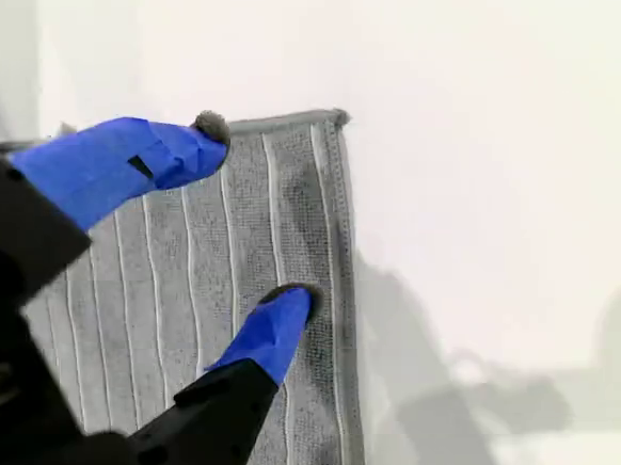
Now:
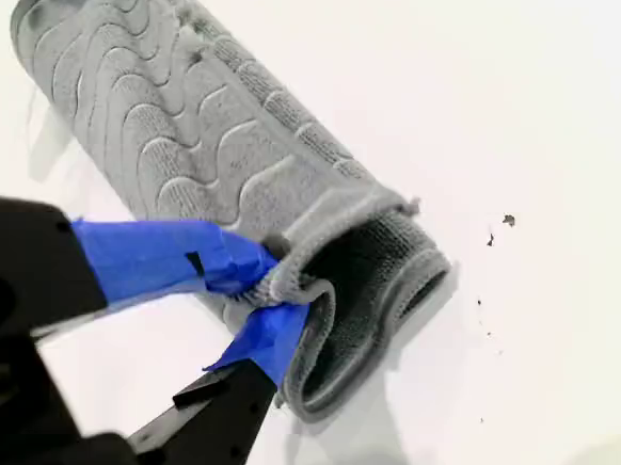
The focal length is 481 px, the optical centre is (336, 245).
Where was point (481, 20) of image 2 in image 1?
out of view
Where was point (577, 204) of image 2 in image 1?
out of view
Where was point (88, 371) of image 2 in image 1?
out of view
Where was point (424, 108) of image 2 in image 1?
out of view
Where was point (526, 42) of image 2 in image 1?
out of view
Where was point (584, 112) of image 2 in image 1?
out of view
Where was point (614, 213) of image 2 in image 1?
out of view
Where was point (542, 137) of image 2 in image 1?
out of view
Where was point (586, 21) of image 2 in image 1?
out of view
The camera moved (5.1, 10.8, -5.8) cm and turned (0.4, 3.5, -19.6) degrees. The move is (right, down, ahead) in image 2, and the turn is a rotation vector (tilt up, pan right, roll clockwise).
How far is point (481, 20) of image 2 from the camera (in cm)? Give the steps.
Match in image 1: out of view, so can't triangulate
Depth by eye ≈ 16.2 cm
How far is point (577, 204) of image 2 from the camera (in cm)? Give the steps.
Match in image 1: out of view, so can't triangulate
Depth by eye ≈ 14.1 cm
